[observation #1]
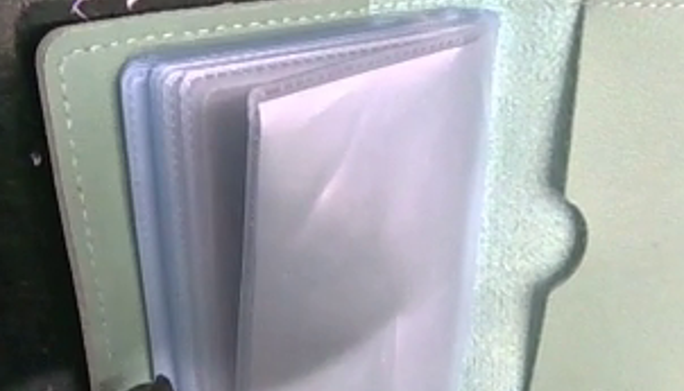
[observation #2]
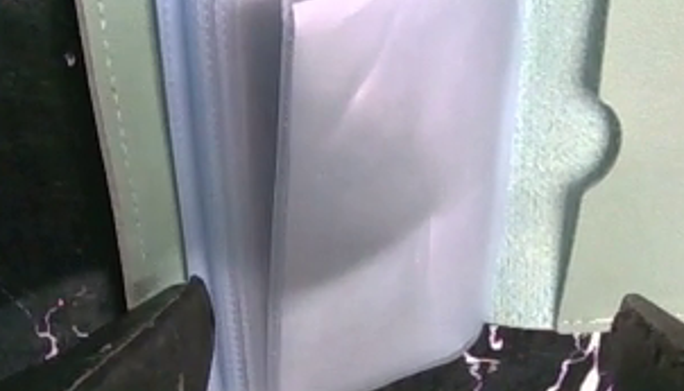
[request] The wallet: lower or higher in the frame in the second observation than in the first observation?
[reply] higher
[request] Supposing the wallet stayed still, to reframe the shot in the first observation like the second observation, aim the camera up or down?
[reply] down
